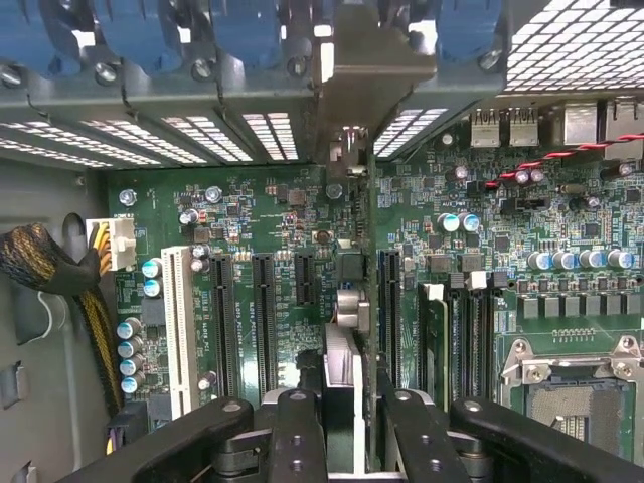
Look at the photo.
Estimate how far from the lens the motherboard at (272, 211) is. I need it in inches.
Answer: around 7.6in
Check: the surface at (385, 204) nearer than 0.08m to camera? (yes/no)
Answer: no
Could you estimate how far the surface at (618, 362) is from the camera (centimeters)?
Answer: around 19.9cm
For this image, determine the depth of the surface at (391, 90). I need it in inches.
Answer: around 3.5in
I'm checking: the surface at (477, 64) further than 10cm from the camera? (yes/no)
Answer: no
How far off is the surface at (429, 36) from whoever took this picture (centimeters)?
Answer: around 7.9cm
